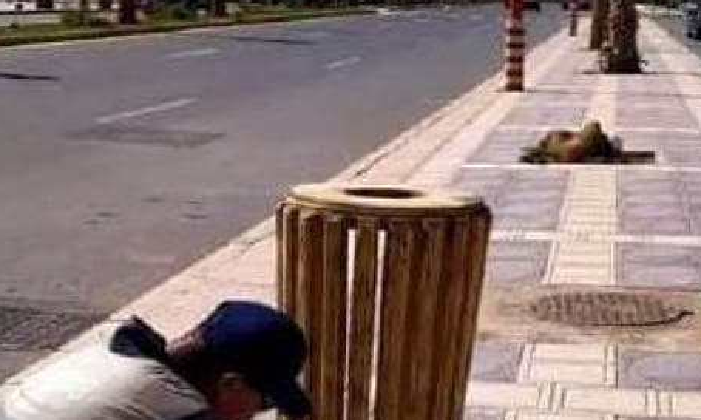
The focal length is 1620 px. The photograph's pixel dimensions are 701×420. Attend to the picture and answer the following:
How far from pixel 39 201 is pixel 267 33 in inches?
1370

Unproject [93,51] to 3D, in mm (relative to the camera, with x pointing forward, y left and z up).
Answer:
(31635, 5015, 3088)

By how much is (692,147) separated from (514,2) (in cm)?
970

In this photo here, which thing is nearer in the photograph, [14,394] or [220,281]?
[14,394]

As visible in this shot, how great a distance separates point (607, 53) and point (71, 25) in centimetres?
1690

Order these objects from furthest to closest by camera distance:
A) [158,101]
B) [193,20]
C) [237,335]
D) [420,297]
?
1. [193,20]
2. [158,101]
3. [420,297]
4. [237,335]

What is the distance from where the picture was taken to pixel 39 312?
735 cm

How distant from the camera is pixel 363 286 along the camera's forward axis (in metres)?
3.63

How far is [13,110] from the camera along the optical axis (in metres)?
17.6

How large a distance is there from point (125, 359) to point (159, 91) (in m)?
18.7

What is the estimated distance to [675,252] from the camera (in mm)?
9144

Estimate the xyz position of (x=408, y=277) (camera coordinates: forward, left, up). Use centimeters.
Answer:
(361, -13, -15)

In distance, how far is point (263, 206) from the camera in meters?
11.2

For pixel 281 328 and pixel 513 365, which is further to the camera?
pixel 513 365

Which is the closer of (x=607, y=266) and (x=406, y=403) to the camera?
(x=406, y=403)

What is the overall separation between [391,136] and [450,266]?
12896 mm

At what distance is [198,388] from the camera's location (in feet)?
9.85

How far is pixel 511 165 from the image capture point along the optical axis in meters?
13.7

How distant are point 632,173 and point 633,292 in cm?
556

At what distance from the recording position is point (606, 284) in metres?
8.08

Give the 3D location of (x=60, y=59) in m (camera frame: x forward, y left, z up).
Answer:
(28.32, 5.06, 2.63)

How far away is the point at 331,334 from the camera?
3.69 m

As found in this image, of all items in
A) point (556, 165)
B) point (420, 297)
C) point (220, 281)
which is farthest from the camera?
point (556, 165)
